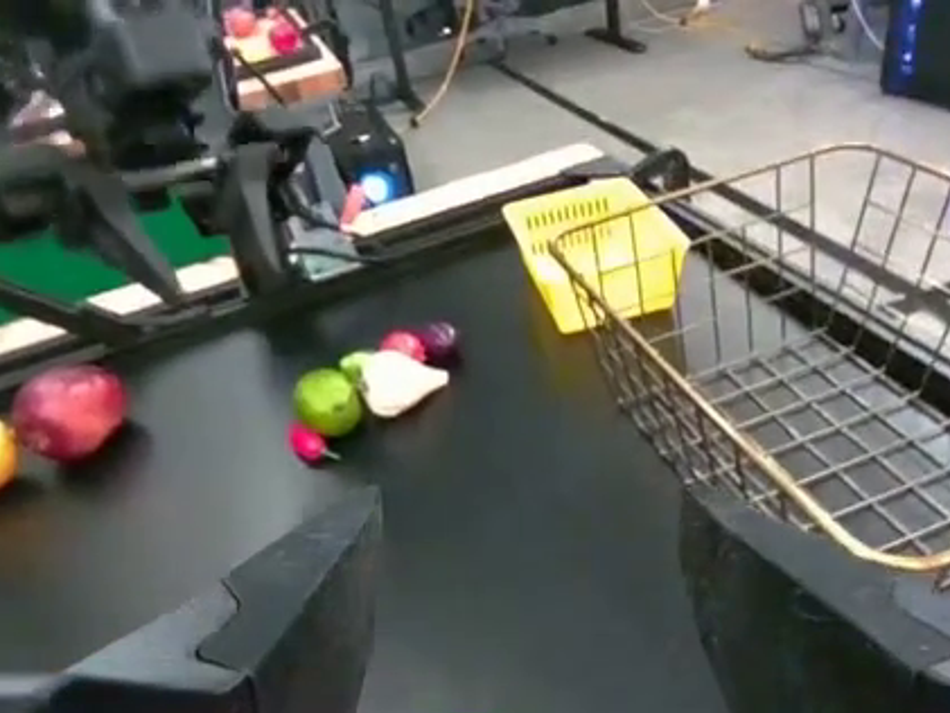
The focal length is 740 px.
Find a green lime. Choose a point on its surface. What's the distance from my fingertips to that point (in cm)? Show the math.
Where the fingertips would meet: pixel (551, 528), depth ≈ 10.9 cm
Green lime: pixel (326, 395), depth ≈ 50.1 cm
Forward = object depth - fingertip depth = 50.1 - 10.9 = 39.2 cm
Right of the fingertips ≈ -11.5 cm
Down from the fingertips ≈ -2.4 cm
Total distance = √(forward² + right² + down²) = √(39.2² + (-11.5)² + (-2.4)²) = 40.9 cm
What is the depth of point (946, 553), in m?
0.216
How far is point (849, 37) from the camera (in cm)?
346.5
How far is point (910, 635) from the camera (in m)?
0.063
